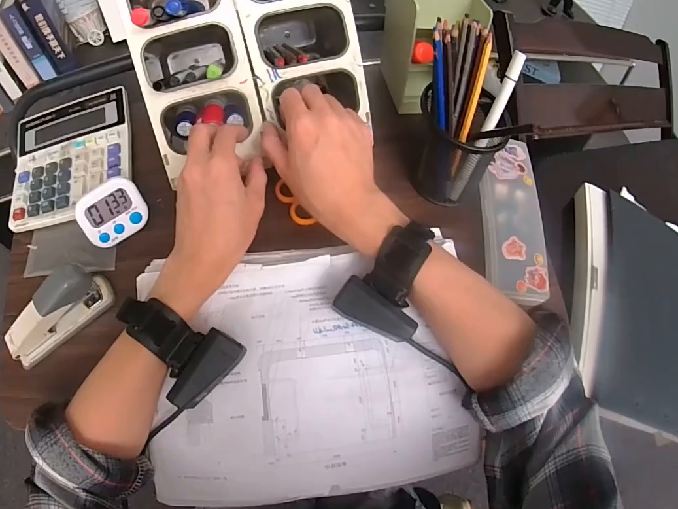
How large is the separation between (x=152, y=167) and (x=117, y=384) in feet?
0.791

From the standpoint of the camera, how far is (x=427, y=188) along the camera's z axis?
0.393 meters

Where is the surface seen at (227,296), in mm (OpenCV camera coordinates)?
(-96, 37, 338)

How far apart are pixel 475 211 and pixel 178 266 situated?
0.295 meters

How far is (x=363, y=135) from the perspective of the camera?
1.076 feet

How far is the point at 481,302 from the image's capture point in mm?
290

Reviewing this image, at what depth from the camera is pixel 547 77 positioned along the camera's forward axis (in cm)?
99.8

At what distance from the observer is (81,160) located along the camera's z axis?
365 millimetres

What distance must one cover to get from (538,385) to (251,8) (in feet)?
1.230

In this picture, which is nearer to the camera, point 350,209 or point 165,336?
point 165,336

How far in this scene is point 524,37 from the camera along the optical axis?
0.553 m

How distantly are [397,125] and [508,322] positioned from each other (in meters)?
0.263

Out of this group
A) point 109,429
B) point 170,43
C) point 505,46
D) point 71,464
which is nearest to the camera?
point 71,464

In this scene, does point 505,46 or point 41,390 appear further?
point 505,46

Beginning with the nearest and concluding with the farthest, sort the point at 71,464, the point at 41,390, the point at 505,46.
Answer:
the point at 71,464, the point at 41,390, the point at 505,46

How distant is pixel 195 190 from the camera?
0.962 ft

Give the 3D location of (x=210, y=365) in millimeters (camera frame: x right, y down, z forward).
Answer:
(-93, 84, 283)

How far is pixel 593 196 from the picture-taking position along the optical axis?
50.5 cm

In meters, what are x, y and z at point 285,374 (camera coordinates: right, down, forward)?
(-0.040, 0.097, 0.314)

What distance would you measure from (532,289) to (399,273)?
0.146 meters

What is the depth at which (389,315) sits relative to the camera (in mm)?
316

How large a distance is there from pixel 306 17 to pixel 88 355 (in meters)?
0.423

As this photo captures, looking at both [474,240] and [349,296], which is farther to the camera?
[474,240]
